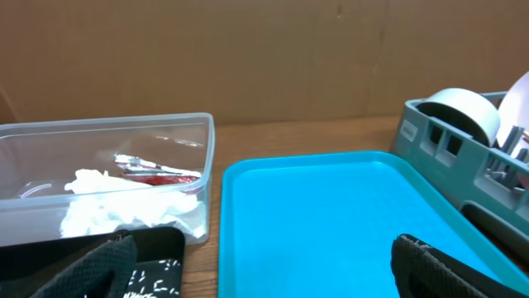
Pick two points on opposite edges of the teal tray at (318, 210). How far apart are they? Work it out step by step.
Actual span ≈ 30.9 cm
Edges: (221, 224), (471, 224)
Span in pixels = 471 − 221 = 250 px
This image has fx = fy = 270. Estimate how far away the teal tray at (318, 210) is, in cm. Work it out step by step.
Distance = focal length × actual span ÷ span in pixels = 270 × 30.9 ÷ 250 = 33.4 cm
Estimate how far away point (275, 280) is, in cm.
27.9
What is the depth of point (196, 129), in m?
0.419
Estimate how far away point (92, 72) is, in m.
0.544
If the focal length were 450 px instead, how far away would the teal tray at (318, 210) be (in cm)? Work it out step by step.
Distance = focal length × actual span ÷ span in pixels = 450 × 30.9 ÷ 250 = 55.6 cm
